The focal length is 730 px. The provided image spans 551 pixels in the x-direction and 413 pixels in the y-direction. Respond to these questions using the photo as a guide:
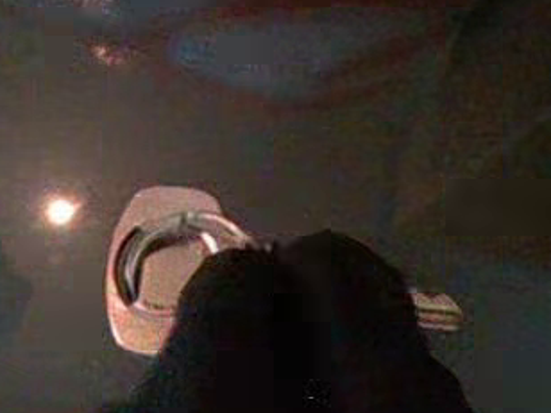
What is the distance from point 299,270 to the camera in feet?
0.280

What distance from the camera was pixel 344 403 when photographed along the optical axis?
0.065 metres

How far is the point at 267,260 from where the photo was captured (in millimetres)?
89

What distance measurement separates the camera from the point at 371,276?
0.083 m

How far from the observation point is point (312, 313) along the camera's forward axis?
7.8cm

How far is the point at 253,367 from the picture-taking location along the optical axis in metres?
0.068

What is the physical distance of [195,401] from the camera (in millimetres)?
64

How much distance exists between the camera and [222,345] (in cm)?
7.0

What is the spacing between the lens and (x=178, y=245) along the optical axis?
0.100 m
